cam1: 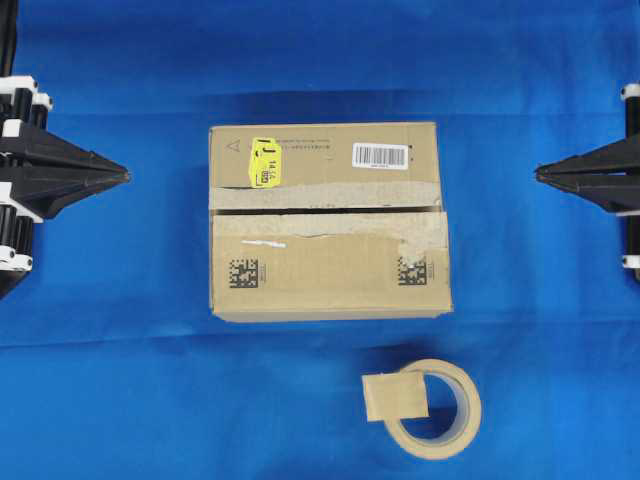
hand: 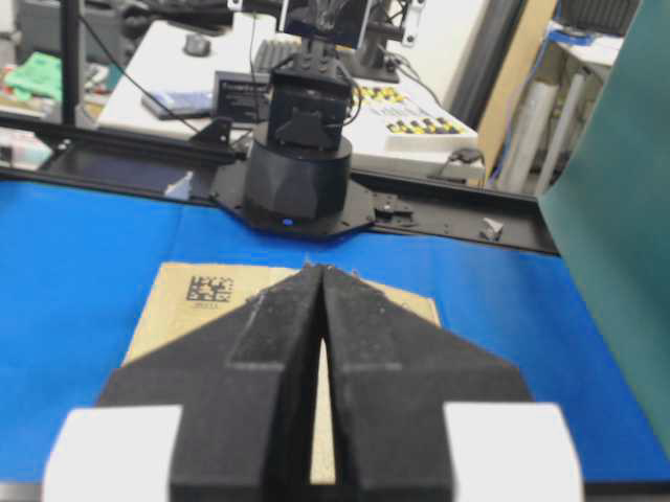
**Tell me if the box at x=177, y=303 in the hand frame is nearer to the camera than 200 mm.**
no

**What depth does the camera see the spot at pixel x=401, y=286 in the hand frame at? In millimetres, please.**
745 mm

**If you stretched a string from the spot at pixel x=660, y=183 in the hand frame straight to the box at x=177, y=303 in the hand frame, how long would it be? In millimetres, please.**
517 mm

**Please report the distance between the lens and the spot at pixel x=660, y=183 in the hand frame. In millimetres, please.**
702 mm

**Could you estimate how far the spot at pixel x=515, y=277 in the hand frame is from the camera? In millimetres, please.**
805 mm

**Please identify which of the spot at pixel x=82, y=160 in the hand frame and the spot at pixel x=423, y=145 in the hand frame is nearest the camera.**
the spot at pixel x=82, y=160 in the hand frame

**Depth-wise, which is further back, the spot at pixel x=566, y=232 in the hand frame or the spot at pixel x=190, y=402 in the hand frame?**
the spot at pixel x=566, y=232 in the hand frame

